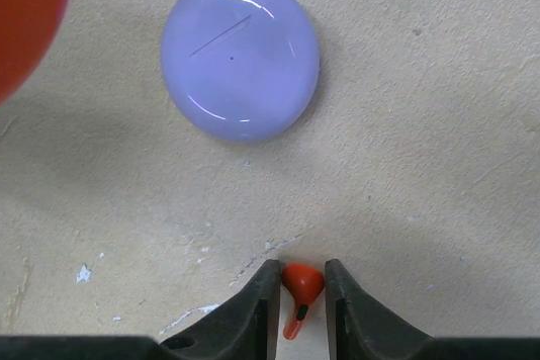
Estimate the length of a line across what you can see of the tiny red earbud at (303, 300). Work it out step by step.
Physical size: about 2.5 cm
Opposite edges: (303, 263), (303, 324)
Apparent size = 324 - 263 = 61 px
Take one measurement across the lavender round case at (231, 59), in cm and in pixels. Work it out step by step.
Physical size: about 4.8 cm
Opposite edges: (161, 59), (320, 59)
Apparent size = 320 - 161 = 159 px
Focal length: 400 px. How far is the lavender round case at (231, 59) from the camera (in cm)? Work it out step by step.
Depth = focal length * physical size / apparent size = 400 * 4.8 / 159 = 12.1 cm
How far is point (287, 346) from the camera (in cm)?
16.3
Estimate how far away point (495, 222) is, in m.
0.143
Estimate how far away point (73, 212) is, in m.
0.155
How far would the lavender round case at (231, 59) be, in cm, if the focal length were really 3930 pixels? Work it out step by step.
Depth = focal length * physical size / apparent size = 3930 * 4.8 / 159 = 118.6 cm
